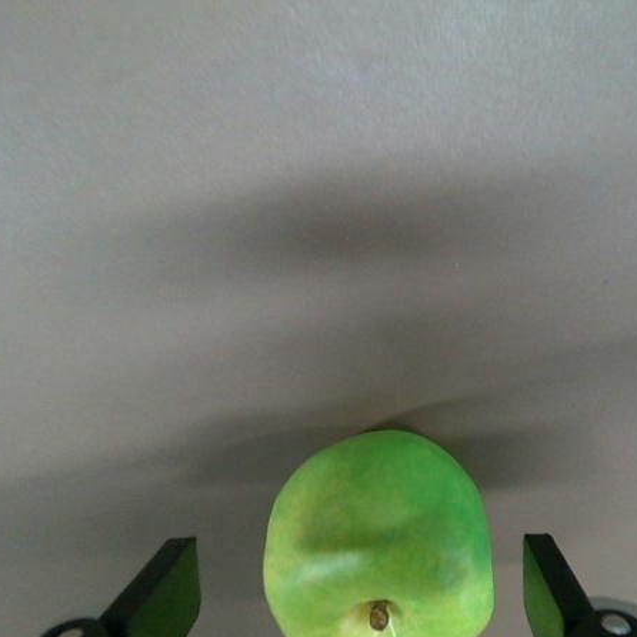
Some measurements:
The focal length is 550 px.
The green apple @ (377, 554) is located 0.2 in from the end effector's fingertips.
